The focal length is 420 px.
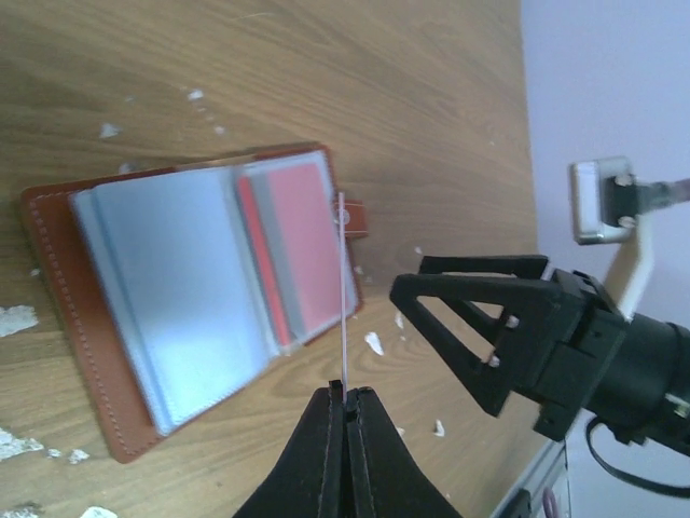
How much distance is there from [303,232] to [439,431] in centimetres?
22.4

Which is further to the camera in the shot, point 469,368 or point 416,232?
point 416,232

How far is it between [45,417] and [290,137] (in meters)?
0.17

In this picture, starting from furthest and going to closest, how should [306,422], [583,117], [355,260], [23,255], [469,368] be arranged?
[583,117] > [355,260] > [469,368] > [23,255] > [306,422]

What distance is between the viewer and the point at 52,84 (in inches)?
5.78

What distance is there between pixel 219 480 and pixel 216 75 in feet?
0.61

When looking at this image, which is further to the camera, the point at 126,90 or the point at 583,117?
the point at 583,117

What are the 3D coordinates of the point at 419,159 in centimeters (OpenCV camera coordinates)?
(6.3, -8.6, 34.9)

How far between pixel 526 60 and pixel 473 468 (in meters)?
0.56

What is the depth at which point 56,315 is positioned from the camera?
14.4 cm

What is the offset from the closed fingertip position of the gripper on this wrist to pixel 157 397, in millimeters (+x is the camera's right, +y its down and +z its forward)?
(-71, 16, 63)

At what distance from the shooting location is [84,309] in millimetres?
145

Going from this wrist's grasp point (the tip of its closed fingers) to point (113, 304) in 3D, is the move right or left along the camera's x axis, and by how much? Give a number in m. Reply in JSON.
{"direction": "left", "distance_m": 0.082}

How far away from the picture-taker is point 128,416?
0.15 m

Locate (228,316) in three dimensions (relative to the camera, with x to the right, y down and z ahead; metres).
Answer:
(-0.050, 0.023, 0.185)

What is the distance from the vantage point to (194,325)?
0.564ft

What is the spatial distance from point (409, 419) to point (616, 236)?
192mm

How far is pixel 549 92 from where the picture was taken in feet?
2.07

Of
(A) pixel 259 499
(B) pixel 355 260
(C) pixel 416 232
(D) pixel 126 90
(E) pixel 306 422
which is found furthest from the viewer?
(C) pixel 416 232

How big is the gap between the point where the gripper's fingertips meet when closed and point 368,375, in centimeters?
18.7

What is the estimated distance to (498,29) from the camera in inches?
20.71

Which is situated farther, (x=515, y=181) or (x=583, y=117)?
(x=583, y=117)

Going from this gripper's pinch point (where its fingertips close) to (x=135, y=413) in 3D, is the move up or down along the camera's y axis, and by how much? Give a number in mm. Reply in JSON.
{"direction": "down", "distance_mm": 22}

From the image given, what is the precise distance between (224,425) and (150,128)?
133 mm

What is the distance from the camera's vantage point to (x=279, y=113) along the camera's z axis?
0.753 feet

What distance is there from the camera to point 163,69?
0.18 metres

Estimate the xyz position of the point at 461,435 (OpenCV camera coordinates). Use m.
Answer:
(0.108, 0.156, 0.382)
